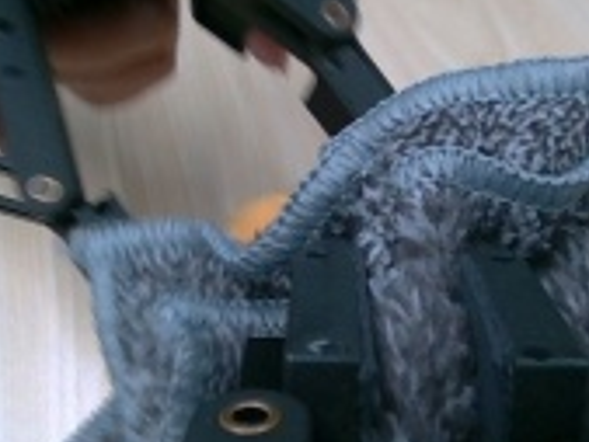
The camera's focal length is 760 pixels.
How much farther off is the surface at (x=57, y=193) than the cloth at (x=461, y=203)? 0.051m.
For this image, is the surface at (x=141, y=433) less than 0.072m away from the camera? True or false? False.
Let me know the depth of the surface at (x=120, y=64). 0.203m.
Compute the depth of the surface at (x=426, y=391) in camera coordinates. 0.080m.
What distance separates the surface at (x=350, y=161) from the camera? 0.097m.
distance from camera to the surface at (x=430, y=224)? 0.091m.
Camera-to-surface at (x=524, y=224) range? 0.094m.
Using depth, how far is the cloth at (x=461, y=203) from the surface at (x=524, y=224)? 0.009m.
